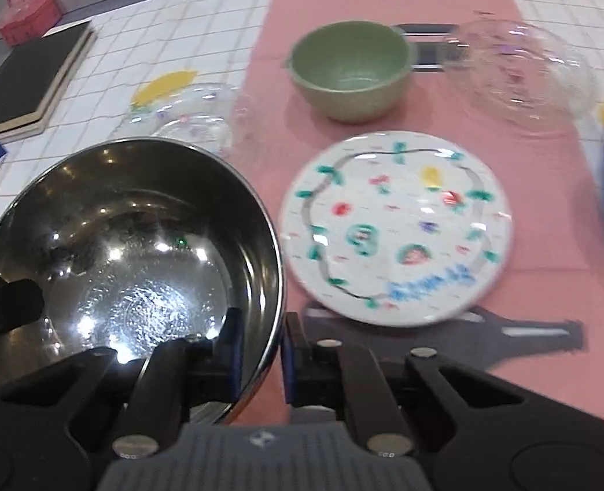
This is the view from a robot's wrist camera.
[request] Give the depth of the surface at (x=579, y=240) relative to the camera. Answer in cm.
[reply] 24.2
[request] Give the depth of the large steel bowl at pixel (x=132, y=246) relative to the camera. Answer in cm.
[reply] 17.1
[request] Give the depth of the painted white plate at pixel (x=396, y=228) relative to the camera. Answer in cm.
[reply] 26.5
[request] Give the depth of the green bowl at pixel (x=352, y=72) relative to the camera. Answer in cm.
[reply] 33.5
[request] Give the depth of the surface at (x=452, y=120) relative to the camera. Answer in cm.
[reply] 31.1
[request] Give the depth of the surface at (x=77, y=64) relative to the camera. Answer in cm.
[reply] 46.6
